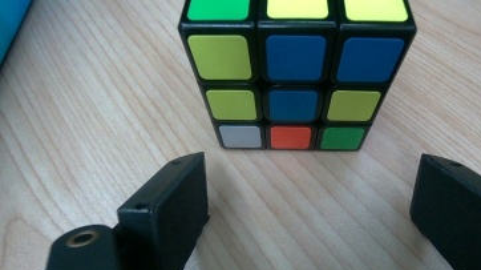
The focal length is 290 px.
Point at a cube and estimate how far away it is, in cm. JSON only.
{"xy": [296, 60], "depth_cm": 7.3}
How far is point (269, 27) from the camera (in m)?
0.065
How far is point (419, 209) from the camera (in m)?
0.088
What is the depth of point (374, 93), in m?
0.083
